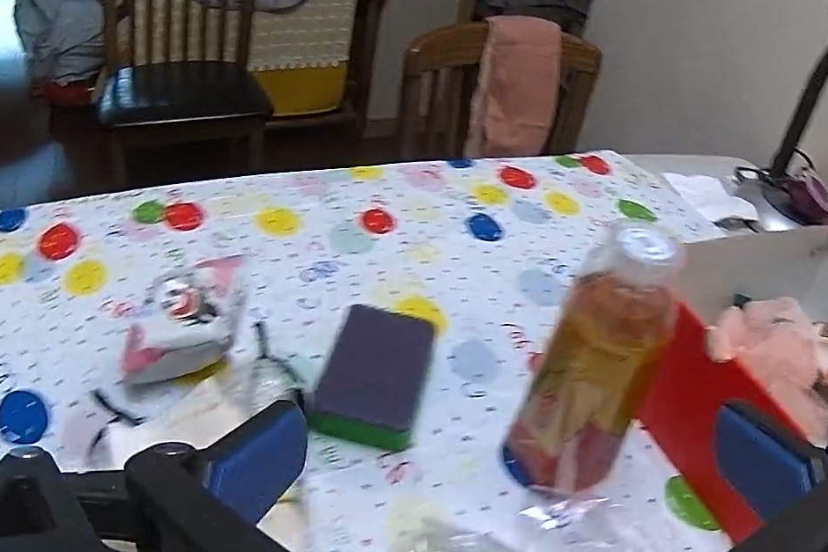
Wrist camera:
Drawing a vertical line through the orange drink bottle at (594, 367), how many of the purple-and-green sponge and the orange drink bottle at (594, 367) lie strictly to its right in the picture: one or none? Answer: none
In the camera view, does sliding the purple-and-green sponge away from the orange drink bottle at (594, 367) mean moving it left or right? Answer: left
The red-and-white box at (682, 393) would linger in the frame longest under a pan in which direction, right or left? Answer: right
